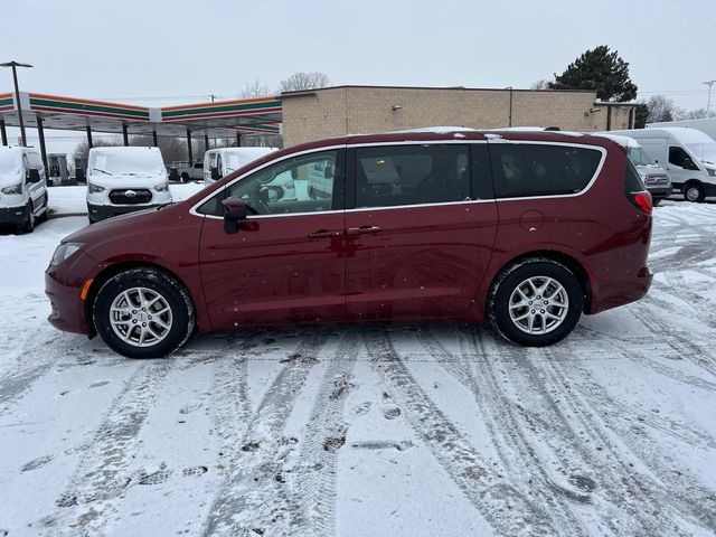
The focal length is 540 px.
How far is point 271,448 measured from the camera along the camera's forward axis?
122 inches

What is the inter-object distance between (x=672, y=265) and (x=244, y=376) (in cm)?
678

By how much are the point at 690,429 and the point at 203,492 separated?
285 centimetres

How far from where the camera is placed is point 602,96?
45.7 metres

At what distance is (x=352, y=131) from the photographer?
27.3 metres

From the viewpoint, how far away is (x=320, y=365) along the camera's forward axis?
4.27m

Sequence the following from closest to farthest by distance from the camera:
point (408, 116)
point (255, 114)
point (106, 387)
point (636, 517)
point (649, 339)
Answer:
1. point (636, 517)
2. point (106, 387)
3. point (649, 339)
4. point (408, 116)
5. point (255, 114)

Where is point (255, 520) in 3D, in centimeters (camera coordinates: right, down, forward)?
(-48, 118, 251)

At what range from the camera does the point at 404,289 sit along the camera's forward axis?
440 cm

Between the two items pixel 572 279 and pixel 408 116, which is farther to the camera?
pixel 408 116

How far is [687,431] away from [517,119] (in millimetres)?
28401

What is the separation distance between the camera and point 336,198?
4359 mm

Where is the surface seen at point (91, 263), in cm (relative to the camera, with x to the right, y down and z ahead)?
(-215, -4, 431)

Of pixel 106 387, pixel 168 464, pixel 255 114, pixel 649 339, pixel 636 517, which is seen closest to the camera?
pixel 636 517

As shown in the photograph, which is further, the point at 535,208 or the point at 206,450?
the point at 535,208

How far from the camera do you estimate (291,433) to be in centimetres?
325

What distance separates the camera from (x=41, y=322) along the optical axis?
5484mm

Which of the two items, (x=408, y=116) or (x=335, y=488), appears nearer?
(x=335, y=488)

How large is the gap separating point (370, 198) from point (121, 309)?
223cm

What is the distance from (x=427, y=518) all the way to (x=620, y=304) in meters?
3.04

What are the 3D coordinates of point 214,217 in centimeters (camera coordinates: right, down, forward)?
(-117, -41, 434)

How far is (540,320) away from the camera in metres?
4.57

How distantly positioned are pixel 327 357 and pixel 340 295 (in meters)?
0.53
